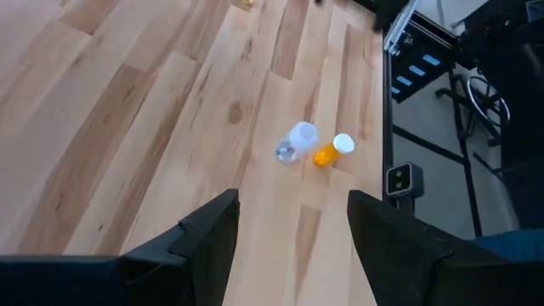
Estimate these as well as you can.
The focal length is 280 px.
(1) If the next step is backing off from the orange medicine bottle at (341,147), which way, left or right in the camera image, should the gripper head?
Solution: Left.
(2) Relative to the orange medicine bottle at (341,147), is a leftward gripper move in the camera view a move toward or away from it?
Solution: Away from.
